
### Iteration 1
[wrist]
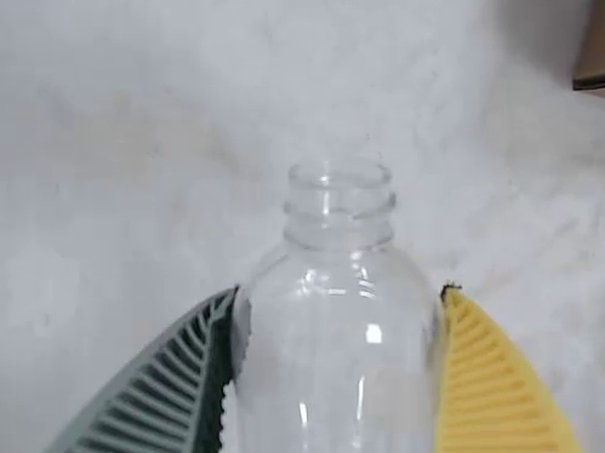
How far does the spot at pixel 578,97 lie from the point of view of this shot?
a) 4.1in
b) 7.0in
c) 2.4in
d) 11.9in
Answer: b)
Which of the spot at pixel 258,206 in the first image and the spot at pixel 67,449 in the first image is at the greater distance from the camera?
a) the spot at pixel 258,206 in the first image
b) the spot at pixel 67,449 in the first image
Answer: a)
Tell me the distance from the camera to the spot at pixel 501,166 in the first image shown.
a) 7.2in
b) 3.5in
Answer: a)

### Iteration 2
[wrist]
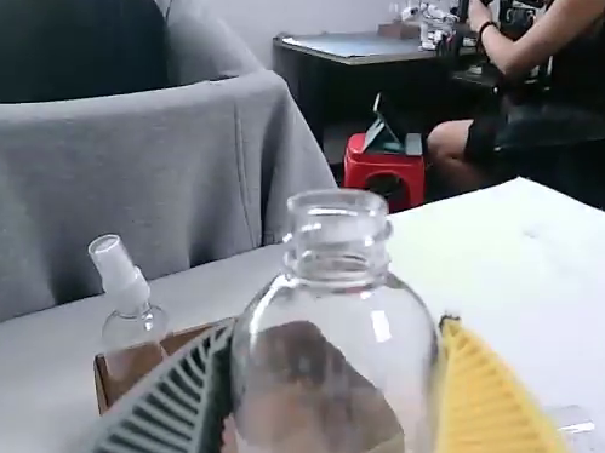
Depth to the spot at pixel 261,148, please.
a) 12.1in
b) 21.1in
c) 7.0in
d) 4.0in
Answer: b)
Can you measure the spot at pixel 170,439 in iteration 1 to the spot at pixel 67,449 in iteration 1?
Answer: 0.6in
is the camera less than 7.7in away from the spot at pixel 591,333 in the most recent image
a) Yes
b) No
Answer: b)
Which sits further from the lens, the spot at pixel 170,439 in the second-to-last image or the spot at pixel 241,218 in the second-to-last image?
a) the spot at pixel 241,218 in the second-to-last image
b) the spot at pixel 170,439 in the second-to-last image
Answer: a)
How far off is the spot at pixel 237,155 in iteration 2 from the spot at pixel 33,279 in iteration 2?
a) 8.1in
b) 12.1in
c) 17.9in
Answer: a)
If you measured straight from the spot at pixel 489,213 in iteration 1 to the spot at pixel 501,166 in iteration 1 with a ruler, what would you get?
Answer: 0.6in
